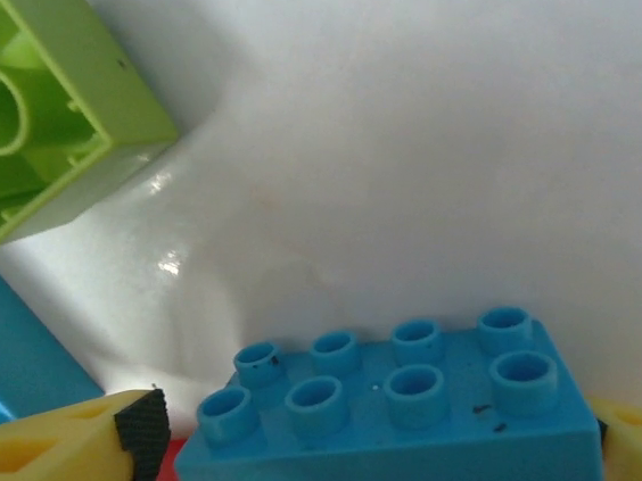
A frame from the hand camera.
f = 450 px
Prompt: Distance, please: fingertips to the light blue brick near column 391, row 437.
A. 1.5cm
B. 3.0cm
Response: B.

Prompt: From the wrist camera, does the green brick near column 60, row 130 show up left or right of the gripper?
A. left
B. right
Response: A.

